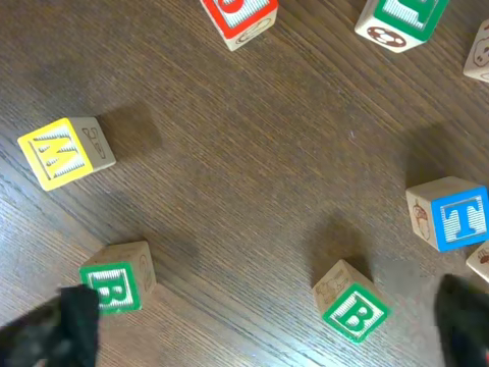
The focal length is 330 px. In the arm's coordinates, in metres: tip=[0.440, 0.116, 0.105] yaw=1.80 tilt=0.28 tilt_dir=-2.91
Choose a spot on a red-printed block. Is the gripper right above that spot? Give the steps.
Red-printed block: at (241, 16)
Spot straight below the gripper: (255, 206)
Offset right in the picture ≈ -0.006 m
Offset up in the picture ≈ 0.101 m
Picture right, in the arm's axes = (cos(yaw), sin(yaw)) = (cos(1.80), sin(1.80)) = (-0.227, 0.974)
Picture up, in the arm's axes = (-sin(yaw), cos(yaw)) = (-0.974, -0.227)
Move = offset right · picture right + offset up · picture up = -0.006 · (-0.227, 0.974) + 0.101 · (-0.974, -0.227) = (-0.097, -0.029) m
Goal = tip + move = (0.440, 0.116) + (-0.097, -0.029) = (0.343, 0.087) m
Length of the move = √((-0.097)² + (-0.029)²) = 0.101 m
Lined up (within 0.02 m)? 0.101 ≥ 0.02, so no
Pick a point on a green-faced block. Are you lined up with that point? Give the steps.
Green-faced block: at (352, 309)
Spot straight below the gripper: (255, 206)
Offset right in the picture ≈ 0.057 m
Offset up in the picture ≈ -0.052 m
Picture right, in the arm's axes = (cos(yaw), sin(yaw)) = (cos(1.80), sin(1.80)) = (-0.227, 0.974)
Picture up, in the arm's axes = (-sin(yaw), cos(yaw)) = (-0.974, -0.227)
Move = offset right · picture right + offset up · picture up = 0.057 · (-0.227, 0.974) + (-0.052) · (-0.974, -0.227) = (0.038, 0.067) m
Goal = tip + move = (0.440, 0.116) + (0.038, 0.067) = (0.478, 0.183) m
Length of the move = √(0.038² + 0.067²) = 0.077 m
Lined up (within 0.02 m)? 0.077 ≥ 0.02, so no
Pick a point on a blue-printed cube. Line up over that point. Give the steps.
Blue-printed cube: at (447, 202)
Spot straight below the gripper: (255, 206)
Offset right in the picture ≈ 0.102 m
Offset up in the picture ≈ 0.011 m
Picture right, in the arm's axes = (cos(yaw), sin(yaw)) = (cos(1.80), sin(1.80)) = (-0.227, 0.974)
Picture up, in the arm's axes = (-sin(yaw), cos(yaw)) = (-0.974, -0.227)
Move = offset right · picture right + offset up · picture up = 0.102 · (-0.227, 0.974) + 0.011 · (-0.974, -0.227) = (-0.034, 0.097) m
Goal = tip + move = (0.440, 0.116) + (-0.034, 0.097) = (0.406, 0.213) m
Length of the move = √((-0.034)² + 0.097²) = 0.103 m
Lined up to begin with (within 0.02 m)? 0.103 ≥ 0.02, so no
